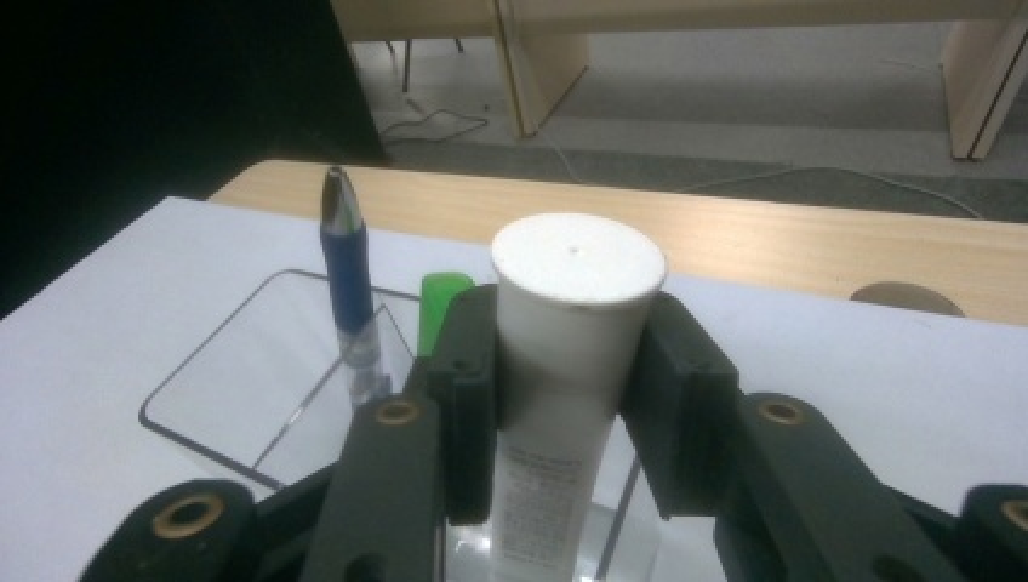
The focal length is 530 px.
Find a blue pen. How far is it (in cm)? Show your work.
Pixel: (345, 234)
Edges: (331, 289), (369, 282)
Size in the image = sqrt((369 - 331)**2 + (289 - 282)**2) = 39 px
Physical size ~ 1.0 cm
Distance from the camera = focal length * physical size / size in the image = 530 * 1.0 / 39 = 13.6 cm
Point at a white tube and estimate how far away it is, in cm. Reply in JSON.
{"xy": [583, 306], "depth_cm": 7.3}
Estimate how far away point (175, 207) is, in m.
0.45
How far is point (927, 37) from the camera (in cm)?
176.3
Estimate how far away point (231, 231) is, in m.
0.40
